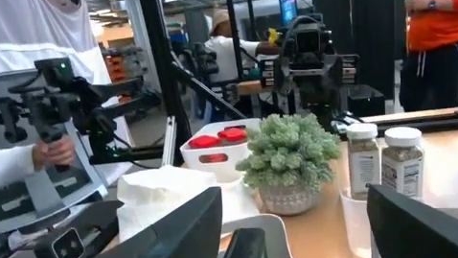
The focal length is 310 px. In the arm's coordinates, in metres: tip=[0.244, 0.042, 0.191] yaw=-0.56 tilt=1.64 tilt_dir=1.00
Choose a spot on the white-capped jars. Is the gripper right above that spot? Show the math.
White-capped jars: at (384, 160)
Going straight down, the gripper lands: below the image
Offset right in the image ≈ 0.149 m
Offset up in the image ≈ 0.312 m
Image right, in the arm's axes = (cos(yaw), sin(yaw)) = (cos(-0.56), sin(-0.56)) = (0.847, -0.531)
Image up, in the arm's axes = (-sin(yaw), cos(yaw)) = (0.531, 0.847)
Move = offset right × image right + offset up × image up = 0.149 × (0.847, -0.531) + 0.312 × (0.531, 0.847) = (0.292, 0.185) m
New position = tip + move = (0.244, 0.042) + (0.292, 0.185) = (0.536, 0.227) m
Length of the move = √(0.292² + 0.185²) = 0.346 m
Lined up (within 0.02 m)? 0.346 ≥ 0.02, so no
